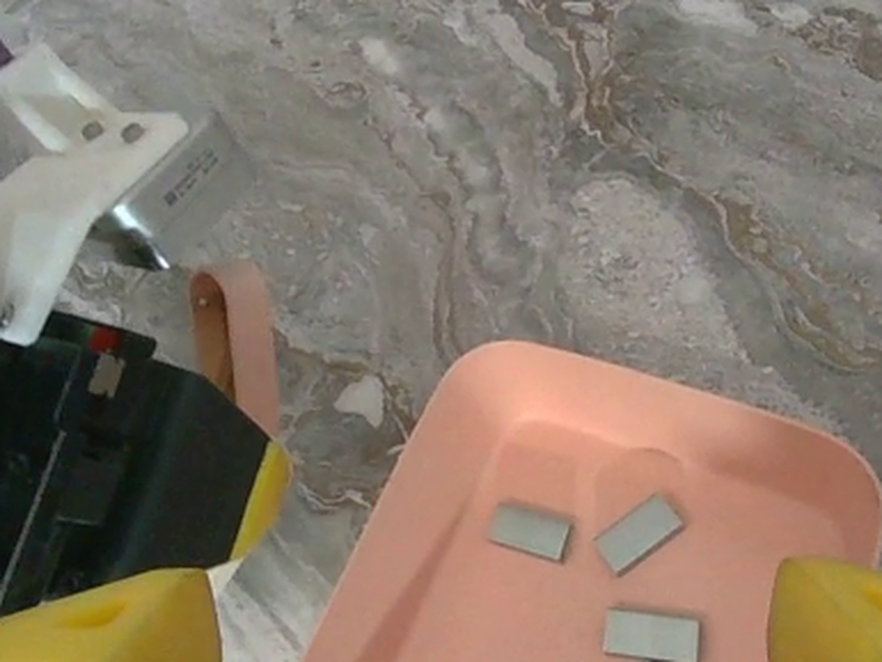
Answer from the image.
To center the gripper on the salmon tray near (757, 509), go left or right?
right

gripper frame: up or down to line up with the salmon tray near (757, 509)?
down

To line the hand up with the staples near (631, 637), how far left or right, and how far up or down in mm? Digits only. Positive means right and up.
(+42, -135)

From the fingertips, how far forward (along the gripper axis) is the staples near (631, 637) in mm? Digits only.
119

